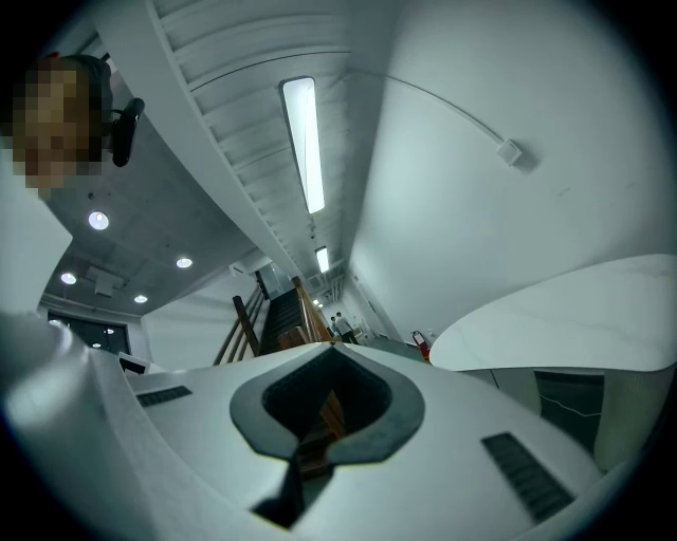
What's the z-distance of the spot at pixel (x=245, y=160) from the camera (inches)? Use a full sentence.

In camera coordinates, the spot at pixel (x=245, y=160) has a depth of 44 in.

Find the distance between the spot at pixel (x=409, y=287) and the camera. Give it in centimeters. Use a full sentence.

The spot at pixel (x=409, y=287) lies at roughly 191 cm from the camera.

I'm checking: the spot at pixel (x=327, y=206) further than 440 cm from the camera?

No

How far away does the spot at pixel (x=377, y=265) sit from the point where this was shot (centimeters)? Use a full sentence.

The camera sees the spot at pixel (x=377, y=265) at a depth of 247 cm.

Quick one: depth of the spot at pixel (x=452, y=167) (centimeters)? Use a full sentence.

Seen from the camera, the spot at pixel (x=452, y=167) lies at a depth of 73 cm.

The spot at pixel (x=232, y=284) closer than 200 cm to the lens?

No

